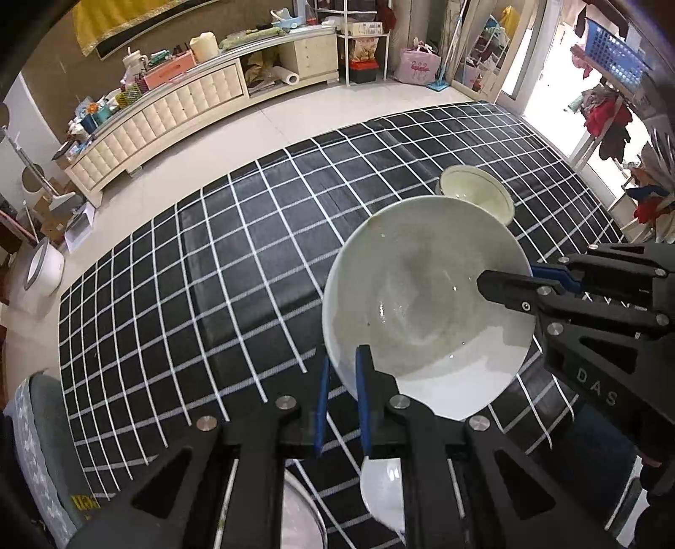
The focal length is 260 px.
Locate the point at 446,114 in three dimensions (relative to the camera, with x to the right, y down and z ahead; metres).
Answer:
(0.219, -0.354, 0.423)

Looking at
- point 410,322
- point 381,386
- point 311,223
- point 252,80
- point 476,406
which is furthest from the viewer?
point 252,80

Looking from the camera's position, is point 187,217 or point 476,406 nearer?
point 476,406

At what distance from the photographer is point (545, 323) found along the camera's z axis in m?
0.080

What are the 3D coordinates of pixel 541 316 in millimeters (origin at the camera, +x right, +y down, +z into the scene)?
(86, 14, 87)

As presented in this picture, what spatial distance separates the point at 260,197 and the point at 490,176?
31.3 cm

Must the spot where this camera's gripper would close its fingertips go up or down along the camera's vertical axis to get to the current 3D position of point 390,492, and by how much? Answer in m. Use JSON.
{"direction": "down", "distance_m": 0.162}

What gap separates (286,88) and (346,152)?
4.144 feet

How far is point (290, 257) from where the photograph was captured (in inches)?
11.57

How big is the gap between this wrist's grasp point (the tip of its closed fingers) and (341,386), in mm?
125

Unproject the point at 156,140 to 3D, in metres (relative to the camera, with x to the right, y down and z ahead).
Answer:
(-0.999, -0.768, 0.962)

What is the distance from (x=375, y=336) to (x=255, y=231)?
230 mm

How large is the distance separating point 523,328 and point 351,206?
10.05 inches

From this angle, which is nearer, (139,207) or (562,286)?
(562,286)

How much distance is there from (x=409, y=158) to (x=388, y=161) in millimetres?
36

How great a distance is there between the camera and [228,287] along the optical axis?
0.921ft

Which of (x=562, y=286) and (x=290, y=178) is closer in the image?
(x=562, y=286)

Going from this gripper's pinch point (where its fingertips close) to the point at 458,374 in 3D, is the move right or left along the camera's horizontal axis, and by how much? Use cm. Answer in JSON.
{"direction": "right", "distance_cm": 6.9}

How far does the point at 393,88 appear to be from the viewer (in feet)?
4.119

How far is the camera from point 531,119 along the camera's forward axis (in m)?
1.142

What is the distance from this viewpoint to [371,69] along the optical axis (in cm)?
119.7

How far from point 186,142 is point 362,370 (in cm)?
157.2

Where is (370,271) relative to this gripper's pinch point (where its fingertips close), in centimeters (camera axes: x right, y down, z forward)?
(1.6, -4.1, 1.0)

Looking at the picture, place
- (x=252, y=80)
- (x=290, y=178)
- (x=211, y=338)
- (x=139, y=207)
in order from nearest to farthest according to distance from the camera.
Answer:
(x=211, y=338)
(x=290, y=178)
(x=139, y=207)
(x=252, y=80)

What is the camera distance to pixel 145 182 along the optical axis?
0.993 m

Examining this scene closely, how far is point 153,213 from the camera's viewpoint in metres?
0.895

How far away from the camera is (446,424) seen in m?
0.067
